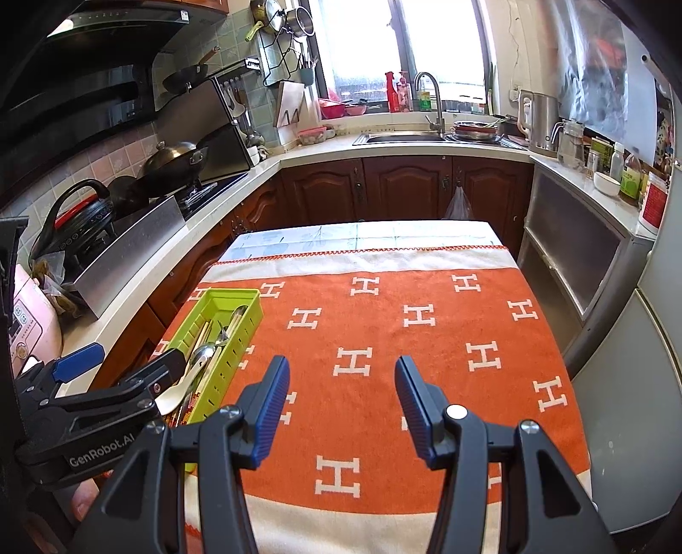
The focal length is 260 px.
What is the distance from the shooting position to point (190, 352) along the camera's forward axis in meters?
0.36

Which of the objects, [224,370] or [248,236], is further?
[248,236]

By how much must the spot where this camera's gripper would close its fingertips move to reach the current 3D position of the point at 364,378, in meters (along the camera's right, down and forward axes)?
(0.027, 0.068, 0.180)

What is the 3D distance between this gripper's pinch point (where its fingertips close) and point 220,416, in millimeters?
69

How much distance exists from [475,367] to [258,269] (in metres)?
0.44

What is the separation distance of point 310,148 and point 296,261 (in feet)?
2.83

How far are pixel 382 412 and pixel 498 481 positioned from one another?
0.16 metres

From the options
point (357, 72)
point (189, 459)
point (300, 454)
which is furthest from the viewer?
point (357, 72)

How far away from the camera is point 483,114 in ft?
3.61

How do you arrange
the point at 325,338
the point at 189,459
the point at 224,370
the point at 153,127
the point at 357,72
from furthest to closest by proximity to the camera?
the point at 357,72 > the point at 153,127 > the point at 325,338 > the point at 224,370 > the point at 189,459

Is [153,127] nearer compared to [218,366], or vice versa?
[218,366]

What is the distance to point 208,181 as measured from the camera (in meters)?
1.01

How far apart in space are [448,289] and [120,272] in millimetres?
631

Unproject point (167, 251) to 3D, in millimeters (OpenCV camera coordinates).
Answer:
(-384, -93, 477)

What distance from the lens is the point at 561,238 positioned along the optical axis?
64.9cm

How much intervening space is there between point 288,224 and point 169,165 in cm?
61.7

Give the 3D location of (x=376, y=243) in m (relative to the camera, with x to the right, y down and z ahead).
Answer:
(0.073, -0.107, 0.544)

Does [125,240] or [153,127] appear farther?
[153,127]

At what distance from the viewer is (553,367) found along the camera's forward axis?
0.26m

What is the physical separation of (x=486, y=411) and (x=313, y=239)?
0.49 meters

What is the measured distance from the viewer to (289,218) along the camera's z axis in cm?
115.3

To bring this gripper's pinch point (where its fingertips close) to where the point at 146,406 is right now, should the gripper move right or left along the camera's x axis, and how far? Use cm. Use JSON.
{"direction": "left", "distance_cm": 8.2}

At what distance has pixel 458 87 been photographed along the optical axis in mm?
1056

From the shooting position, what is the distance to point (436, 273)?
438 millimetres

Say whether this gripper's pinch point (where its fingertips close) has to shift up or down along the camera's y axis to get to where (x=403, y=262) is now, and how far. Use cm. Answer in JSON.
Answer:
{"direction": "up", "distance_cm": 9.4}

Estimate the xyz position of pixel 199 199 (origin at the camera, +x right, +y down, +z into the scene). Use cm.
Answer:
(-47.3, -31.2, 73.4)

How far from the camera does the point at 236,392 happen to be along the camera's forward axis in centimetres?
31.4
